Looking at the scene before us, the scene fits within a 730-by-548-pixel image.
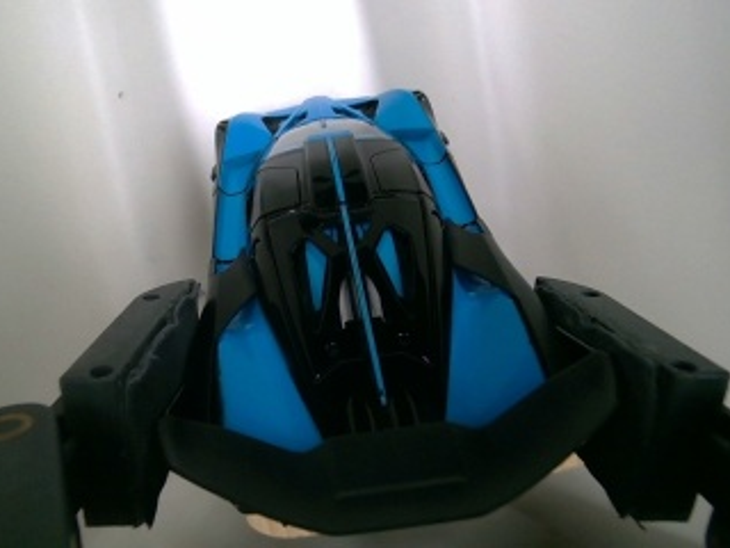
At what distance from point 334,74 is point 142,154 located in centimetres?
8.1

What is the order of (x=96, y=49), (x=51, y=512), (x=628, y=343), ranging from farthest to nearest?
(x=96, y=49) → (x=628, y=343) → (x=51, y=512)

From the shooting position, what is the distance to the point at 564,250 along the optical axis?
224mm

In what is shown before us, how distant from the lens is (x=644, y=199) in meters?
0.232

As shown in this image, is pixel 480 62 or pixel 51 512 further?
pixel 480 62

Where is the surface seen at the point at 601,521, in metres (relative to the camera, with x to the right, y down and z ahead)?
(0.108, 0.114, 0.237)

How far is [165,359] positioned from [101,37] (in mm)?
158

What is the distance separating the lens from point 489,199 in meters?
0.215

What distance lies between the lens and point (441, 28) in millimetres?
205

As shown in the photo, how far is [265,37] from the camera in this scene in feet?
0.625

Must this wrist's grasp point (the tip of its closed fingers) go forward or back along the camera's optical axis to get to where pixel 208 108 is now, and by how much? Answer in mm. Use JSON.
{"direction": "forward", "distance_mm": 75}

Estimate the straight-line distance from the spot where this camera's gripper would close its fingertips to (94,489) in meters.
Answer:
0.064

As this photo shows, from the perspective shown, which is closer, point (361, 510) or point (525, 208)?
point (361, 510)

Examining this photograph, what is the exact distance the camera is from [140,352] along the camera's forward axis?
7.2cm

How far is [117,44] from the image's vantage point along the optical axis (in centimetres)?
17.8

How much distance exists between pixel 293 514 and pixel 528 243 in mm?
182

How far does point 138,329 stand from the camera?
0.078 metres

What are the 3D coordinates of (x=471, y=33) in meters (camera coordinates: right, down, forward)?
(0.043, -0.099, 0.208)

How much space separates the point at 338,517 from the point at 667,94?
0.243 meters

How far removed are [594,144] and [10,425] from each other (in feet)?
0.760

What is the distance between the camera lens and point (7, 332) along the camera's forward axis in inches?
6.95

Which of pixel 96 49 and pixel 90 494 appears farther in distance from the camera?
pixel 96 49

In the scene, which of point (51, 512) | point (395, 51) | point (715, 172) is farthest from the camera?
point (715, 172)

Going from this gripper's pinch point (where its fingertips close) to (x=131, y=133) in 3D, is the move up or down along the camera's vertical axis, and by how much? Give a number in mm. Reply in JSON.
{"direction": "up", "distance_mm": 60}

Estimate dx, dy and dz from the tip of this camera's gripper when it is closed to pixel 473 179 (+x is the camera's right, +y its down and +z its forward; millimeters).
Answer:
(46, -46, 100)

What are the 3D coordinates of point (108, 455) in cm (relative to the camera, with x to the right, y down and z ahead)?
(-3.5, 2.5, 6.5)
